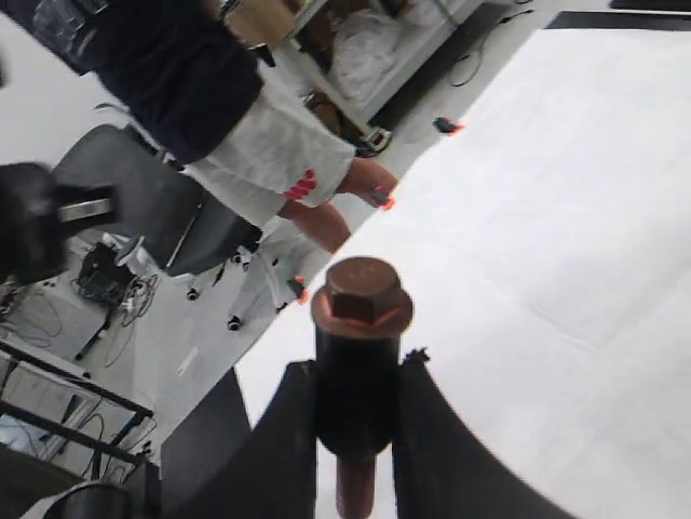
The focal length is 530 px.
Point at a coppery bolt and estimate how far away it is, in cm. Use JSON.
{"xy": [363, 285], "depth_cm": 9.7}
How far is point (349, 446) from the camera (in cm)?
11.1
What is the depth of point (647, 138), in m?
0.45
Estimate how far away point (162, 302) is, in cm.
349.0
